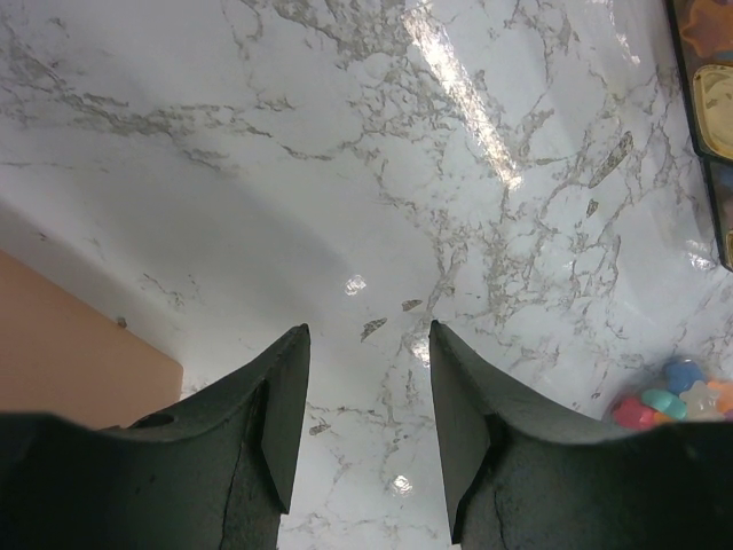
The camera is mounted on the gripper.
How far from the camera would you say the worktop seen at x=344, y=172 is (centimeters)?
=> 16 cm.
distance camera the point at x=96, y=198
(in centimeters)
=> 15 cm.
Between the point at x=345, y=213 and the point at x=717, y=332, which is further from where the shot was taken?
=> The point at x=717, y=332.
